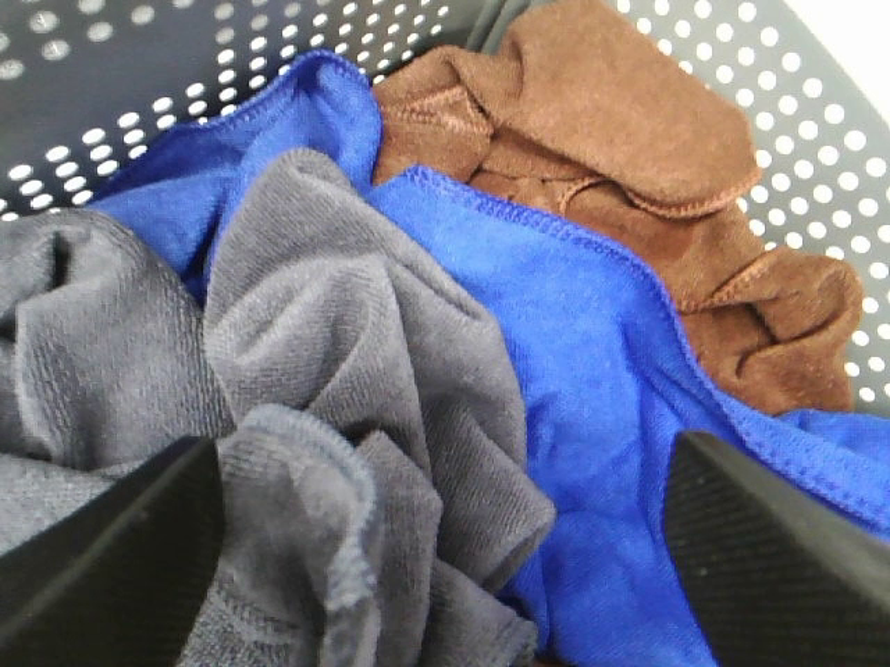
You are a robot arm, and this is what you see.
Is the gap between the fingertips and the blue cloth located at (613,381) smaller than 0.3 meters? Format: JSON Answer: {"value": true}
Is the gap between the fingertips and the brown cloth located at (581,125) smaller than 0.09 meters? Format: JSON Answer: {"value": false}
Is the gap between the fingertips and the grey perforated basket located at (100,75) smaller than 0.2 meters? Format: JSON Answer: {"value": true}
